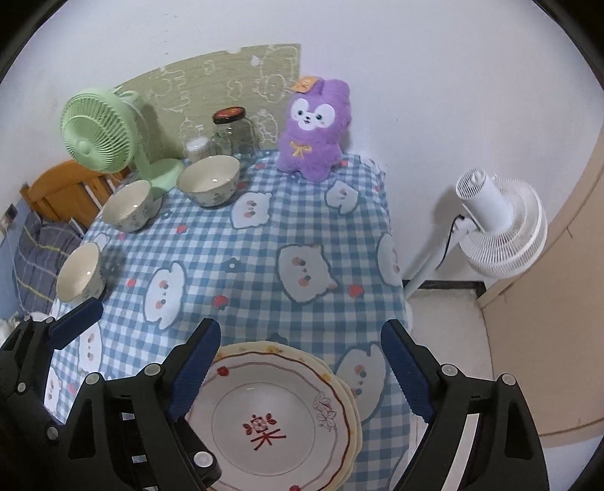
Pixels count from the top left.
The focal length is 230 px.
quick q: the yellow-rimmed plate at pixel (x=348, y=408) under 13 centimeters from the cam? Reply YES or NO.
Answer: NO.
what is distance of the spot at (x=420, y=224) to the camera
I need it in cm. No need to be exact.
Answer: 72
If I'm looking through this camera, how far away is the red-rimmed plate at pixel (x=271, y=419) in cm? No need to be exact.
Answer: 21
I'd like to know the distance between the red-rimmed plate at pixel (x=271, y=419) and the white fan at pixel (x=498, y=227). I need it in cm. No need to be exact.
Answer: 60
